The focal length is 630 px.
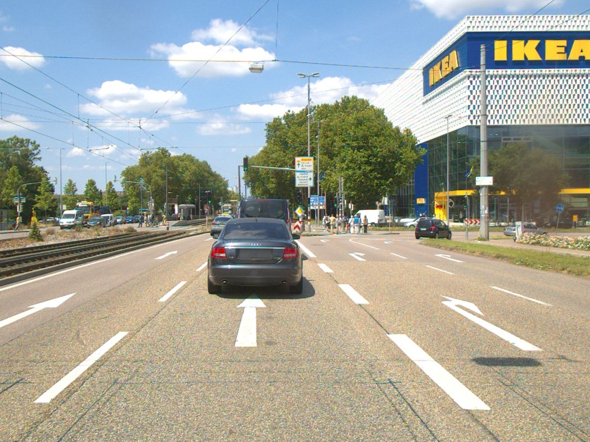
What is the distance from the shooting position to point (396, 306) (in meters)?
10.8

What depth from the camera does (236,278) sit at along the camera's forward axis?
11389mm

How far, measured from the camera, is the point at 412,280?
15.0 m

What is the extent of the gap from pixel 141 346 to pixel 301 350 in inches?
72.8

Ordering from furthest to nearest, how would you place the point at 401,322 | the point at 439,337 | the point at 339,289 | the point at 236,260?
the point at 339,289
the point at 236,260
the point at 401,322
the point at 439,337

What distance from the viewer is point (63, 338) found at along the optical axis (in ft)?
25.1

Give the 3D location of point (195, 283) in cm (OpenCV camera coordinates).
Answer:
(-219, 132, 1383)

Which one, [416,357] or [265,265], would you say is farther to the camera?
[265,265]

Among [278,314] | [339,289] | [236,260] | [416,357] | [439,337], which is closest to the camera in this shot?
[416,357]

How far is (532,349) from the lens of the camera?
24.3 feet

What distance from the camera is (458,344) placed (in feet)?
25.1

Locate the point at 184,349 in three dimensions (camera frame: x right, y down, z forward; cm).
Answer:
(-127, 140, 721)

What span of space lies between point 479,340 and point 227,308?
410cm

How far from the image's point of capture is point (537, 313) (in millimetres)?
10127

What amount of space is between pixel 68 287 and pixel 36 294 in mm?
1091

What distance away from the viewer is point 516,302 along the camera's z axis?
11.5 meters

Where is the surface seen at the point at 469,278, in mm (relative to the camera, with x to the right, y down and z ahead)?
(4352, 1369, 15870)

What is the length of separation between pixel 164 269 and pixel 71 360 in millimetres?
10769

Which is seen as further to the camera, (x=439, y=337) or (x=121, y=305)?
(x=121, y=305)

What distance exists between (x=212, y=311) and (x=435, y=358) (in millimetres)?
4212

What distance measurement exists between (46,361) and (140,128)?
109 feet

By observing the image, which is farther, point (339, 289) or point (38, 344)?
point (339, 289)

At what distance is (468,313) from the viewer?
10155 mm
